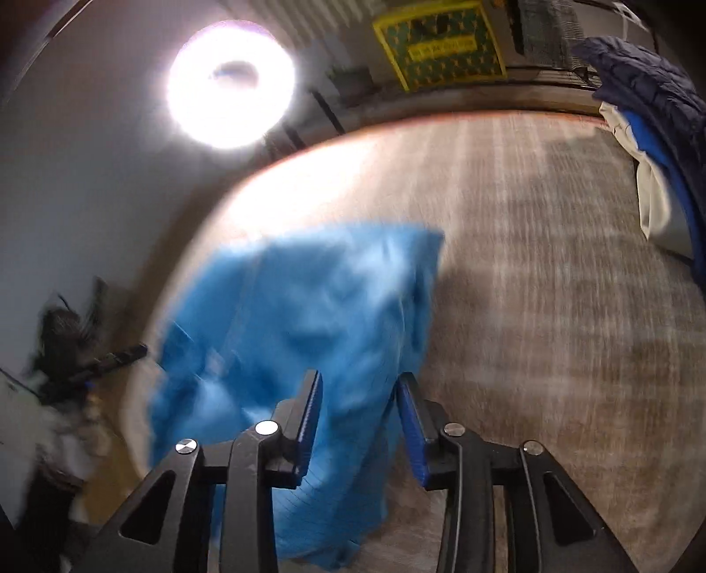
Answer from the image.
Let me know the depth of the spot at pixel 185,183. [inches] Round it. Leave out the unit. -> 79
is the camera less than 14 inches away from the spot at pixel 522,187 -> Yes
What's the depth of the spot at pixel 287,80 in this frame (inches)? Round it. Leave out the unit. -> 18
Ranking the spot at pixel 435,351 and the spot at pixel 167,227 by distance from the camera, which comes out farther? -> spot at pixel 167,227
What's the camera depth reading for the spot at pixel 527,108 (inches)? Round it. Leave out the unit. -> 29
